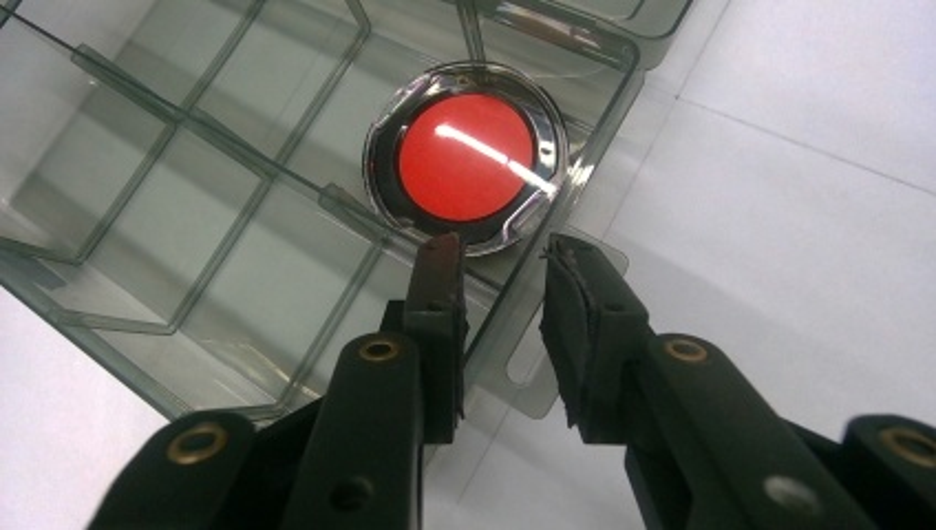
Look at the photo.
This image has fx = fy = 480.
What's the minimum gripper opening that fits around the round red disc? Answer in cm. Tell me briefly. Probably around 3.7 centimeters.
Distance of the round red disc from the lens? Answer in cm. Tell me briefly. Around 13.9 centimeters.
